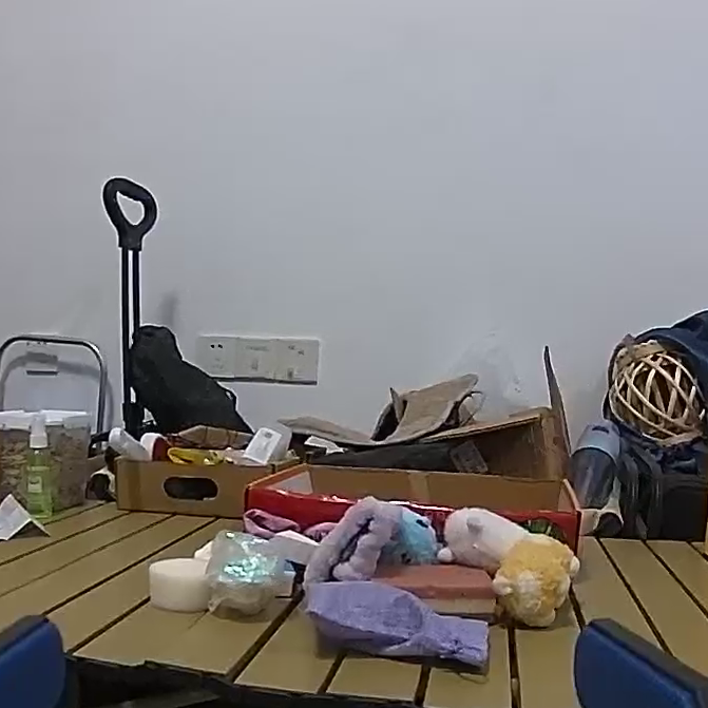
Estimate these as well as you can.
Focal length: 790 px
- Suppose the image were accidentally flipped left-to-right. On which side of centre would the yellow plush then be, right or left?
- left
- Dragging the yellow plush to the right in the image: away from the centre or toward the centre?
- away from the centre
